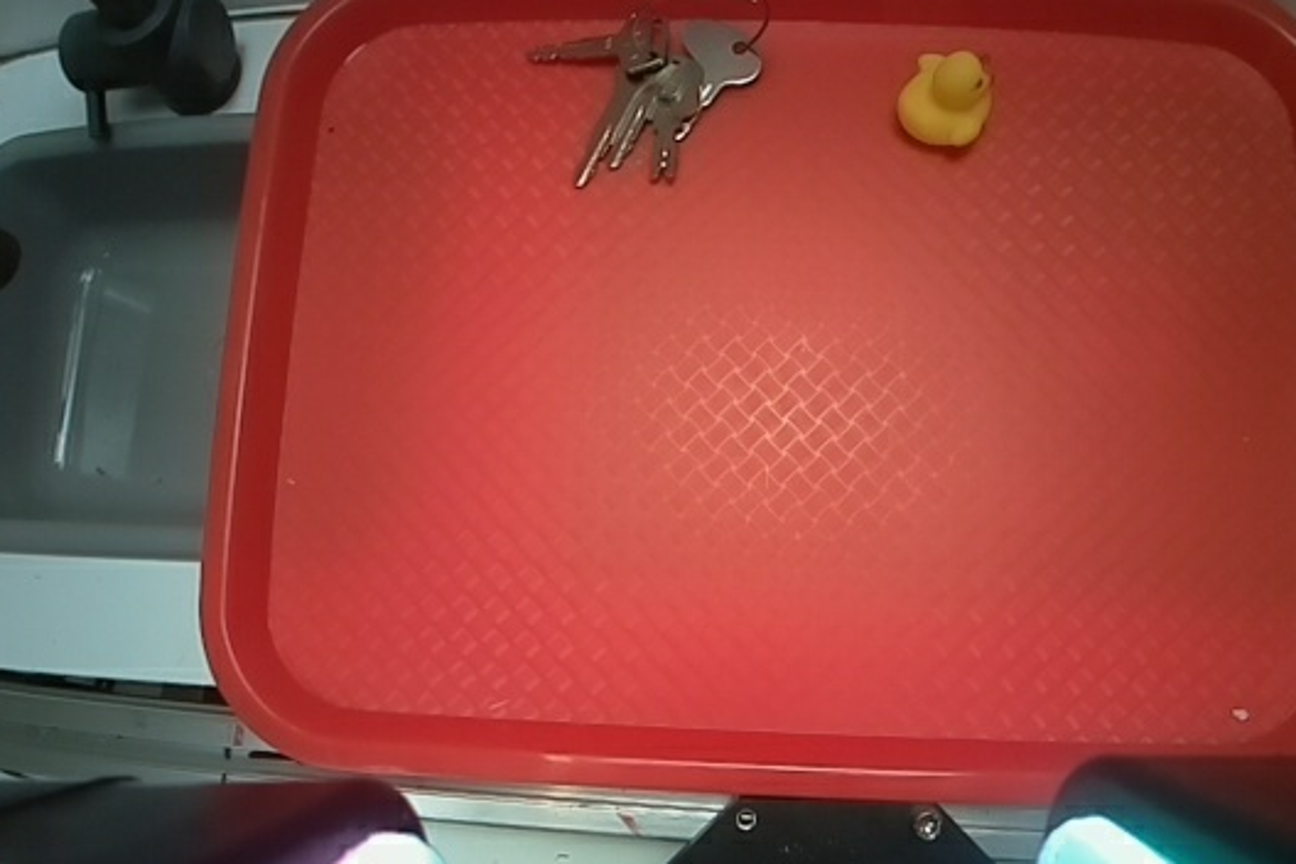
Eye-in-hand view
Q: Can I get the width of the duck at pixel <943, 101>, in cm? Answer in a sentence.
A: The real-world width of the duck at pixel <943, 101> is close to 3.2 centimetres.
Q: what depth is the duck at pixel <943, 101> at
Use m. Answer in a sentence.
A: The range from the camera to the duck at pixel <943, 101> is 0.280 metres.
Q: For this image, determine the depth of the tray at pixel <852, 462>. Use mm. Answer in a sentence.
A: Relative to the camera, the tray at pixel <852, 462> sits at a depth of 288 millimetres.
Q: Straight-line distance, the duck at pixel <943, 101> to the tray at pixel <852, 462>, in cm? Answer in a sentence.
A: The straight-line distance between the duck at pixel <943, 101> and the tray at pixel <852, 462> is 13.2 centimetres.
